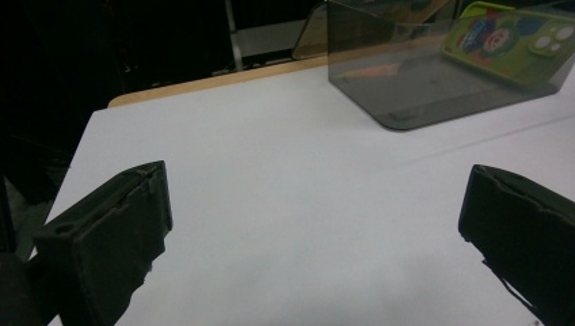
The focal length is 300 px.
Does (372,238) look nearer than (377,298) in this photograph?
No

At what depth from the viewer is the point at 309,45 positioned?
1.506 ft

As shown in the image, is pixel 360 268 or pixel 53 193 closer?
pixel 360 268

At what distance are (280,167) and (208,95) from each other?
189 millimetres

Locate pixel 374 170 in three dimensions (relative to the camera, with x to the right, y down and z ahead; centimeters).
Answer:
(7.3, 0.6, 24.6)

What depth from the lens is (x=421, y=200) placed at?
216 mm

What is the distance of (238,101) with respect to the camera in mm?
371

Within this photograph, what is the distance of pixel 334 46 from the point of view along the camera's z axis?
0.352m

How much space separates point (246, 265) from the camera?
7.25 inches

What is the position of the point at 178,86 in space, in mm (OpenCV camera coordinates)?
(-179, -126, 480)

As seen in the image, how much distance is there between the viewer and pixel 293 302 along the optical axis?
0.536ft

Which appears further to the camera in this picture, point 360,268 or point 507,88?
point 507,88

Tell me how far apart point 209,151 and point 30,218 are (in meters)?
1.258

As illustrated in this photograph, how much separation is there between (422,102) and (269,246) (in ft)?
0.630

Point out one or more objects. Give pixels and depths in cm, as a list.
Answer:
- bin (406, 94): 26.4 cm
- pack (509, 41): 26.0 cm

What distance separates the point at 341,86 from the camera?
0.365 metres

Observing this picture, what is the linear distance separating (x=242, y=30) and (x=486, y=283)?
167.6 centimetres

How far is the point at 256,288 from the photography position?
171 mm
